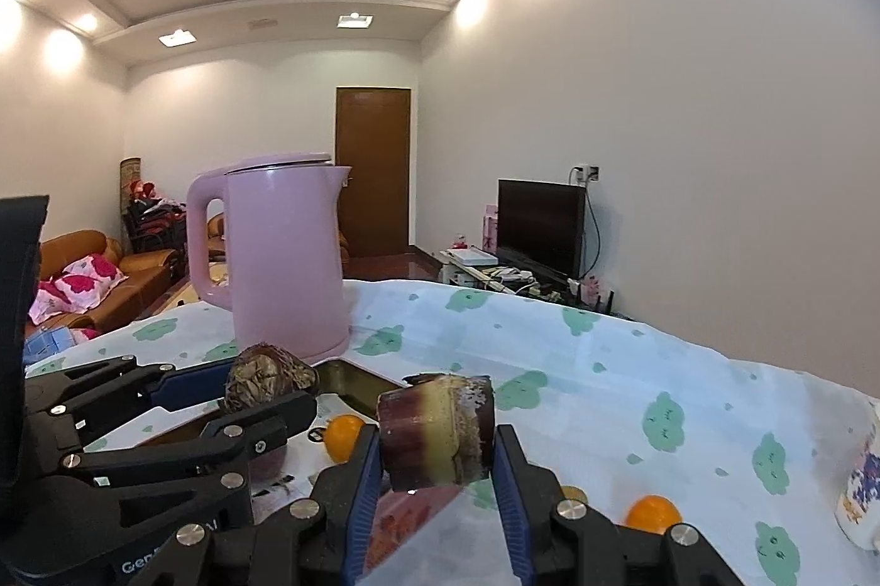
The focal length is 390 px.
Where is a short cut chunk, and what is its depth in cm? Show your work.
Position in the image: (437, 438)
Opposite edges: (380, 436), (494, 425)
Apparent size = √((494 - 380)² + (436 - 425)²) = 115 px
Physical size ≈ 3.5 cm
Distance from the camera = focal length × physical size / apparent size = 390 × 3.5 / 115 = 11.9 cm
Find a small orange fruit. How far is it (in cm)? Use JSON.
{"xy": [653, 513], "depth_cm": 18.7}
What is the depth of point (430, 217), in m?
3.860
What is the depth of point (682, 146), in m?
1.113
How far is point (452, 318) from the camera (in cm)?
44.3
